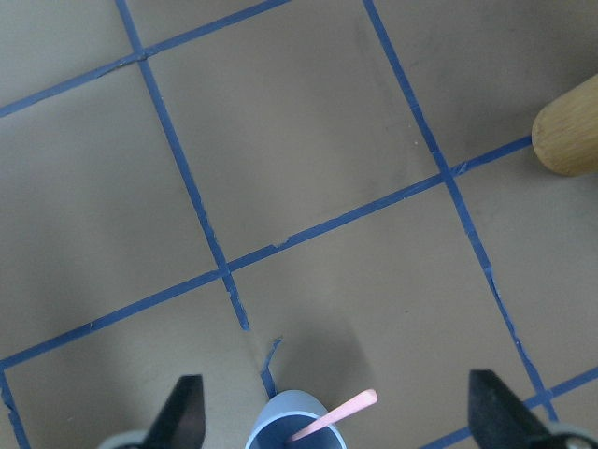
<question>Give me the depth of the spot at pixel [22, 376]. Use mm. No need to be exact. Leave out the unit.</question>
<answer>423</answer>
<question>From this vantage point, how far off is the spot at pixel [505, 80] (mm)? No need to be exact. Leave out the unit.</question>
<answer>454</answer>
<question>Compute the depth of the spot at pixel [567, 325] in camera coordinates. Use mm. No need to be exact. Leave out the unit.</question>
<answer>435</answer>
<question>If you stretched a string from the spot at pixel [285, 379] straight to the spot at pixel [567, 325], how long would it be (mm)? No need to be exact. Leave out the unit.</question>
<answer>288</answer>
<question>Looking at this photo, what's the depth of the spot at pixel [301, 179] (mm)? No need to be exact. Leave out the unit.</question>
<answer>443</answer>
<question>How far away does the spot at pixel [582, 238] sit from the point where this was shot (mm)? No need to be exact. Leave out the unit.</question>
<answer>442</answer>
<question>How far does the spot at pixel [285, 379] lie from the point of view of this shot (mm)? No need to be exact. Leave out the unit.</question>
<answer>426</answer>
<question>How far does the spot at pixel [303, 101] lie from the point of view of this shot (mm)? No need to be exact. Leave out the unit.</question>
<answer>449</answer>
